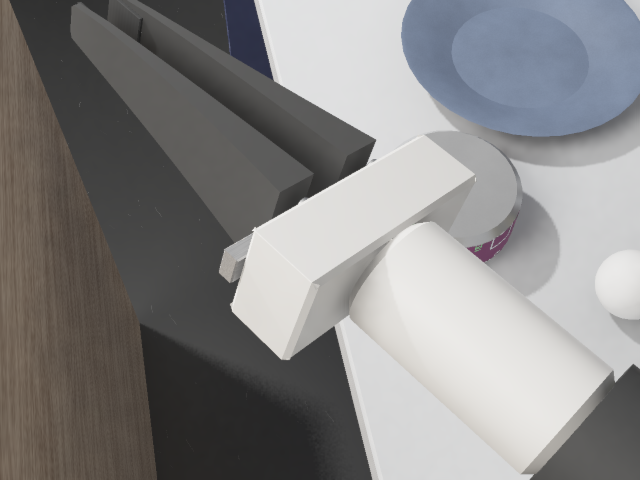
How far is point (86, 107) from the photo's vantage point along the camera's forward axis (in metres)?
1.482

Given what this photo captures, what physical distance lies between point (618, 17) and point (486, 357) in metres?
0.439

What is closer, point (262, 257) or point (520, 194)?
point (262, 257)

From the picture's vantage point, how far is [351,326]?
1.604 feet

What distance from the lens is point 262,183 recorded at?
261mm

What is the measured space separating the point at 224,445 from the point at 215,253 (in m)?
0.309

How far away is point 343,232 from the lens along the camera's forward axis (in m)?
0.250

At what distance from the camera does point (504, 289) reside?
25.0 cm

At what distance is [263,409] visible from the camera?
1194 mm

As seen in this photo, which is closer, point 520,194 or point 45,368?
point 520,194

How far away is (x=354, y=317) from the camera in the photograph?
26.3cm

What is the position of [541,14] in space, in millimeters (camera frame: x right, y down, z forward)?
(161, -164, 617)

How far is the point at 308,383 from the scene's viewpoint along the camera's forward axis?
47.81 inches

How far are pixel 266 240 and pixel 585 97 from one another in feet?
1.294

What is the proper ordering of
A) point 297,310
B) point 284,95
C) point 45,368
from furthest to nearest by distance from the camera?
1. point 45,368
2. point 284,95
3. point 297,310

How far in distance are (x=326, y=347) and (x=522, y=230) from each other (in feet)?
2.453

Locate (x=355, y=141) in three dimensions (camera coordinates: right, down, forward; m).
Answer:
(0.012, -0.033, 0.282)

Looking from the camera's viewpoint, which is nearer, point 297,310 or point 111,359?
point 297,310

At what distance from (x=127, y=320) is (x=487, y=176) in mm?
738

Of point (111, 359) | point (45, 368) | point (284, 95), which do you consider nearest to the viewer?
point (284, 95)

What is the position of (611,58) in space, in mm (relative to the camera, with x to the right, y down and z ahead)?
(202, -126, 585)

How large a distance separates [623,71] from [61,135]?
55.8 cm

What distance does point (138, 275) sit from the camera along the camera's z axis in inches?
51.43
